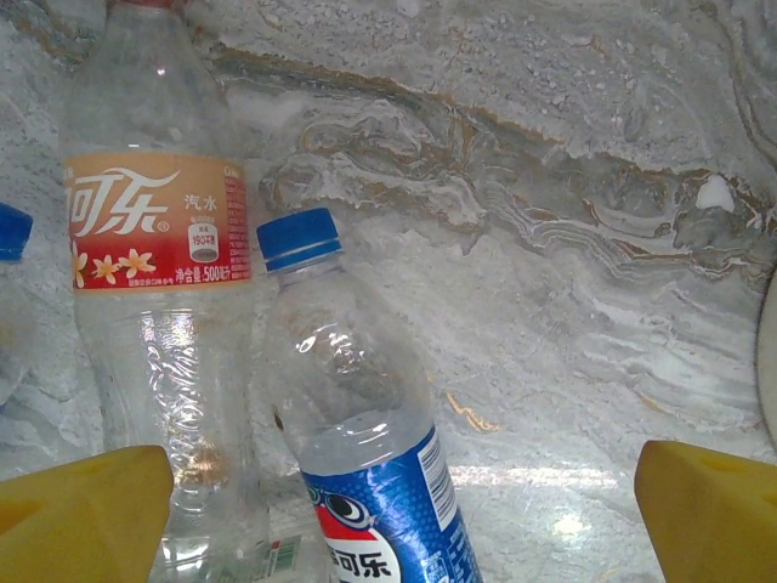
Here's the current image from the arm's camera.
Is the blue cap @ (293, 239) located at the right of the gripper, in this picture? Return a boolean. False
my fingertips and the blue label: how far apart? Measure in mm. 93
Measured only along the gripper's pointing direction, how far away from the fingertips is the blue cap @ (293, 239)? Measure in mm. 97
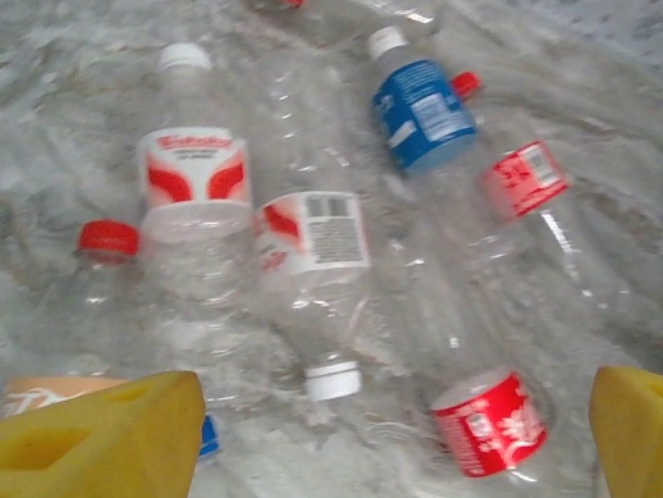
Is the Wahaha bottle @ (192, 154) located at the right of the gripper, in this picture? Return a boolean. False
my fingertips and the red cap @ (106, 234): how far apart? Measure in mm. 233
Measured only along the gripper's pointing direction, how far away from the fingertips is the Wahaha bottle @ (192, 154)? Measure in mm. 200
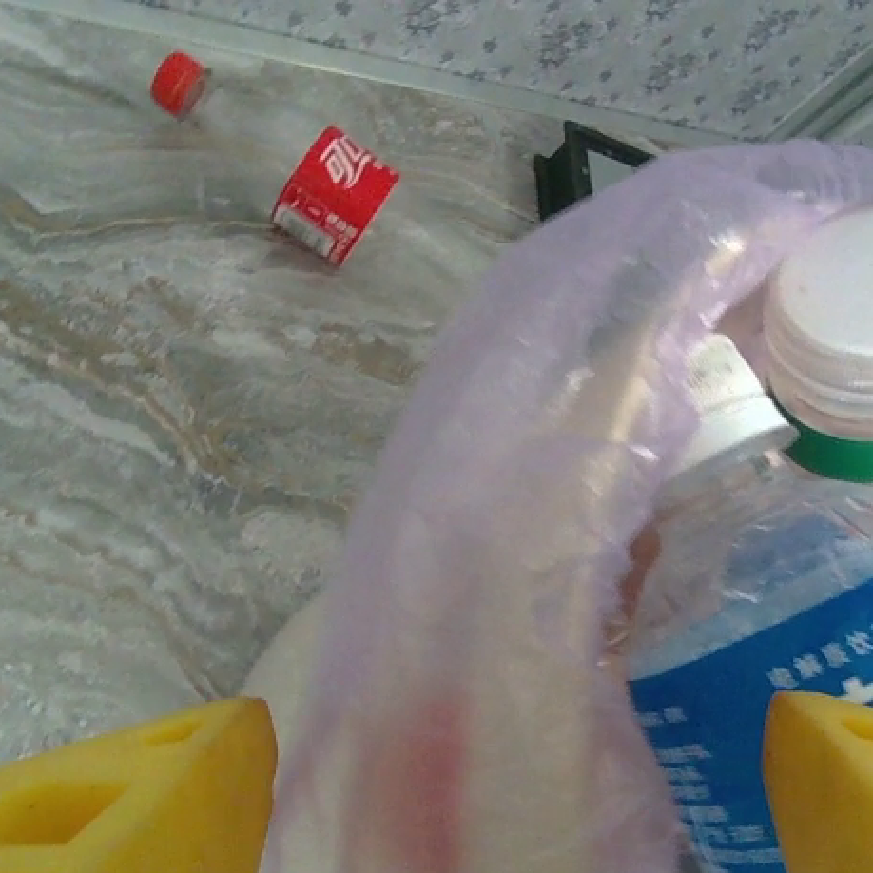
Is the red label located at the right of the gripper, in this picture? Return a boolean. False
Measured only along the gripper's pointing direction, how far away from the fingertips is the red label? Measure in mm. 342
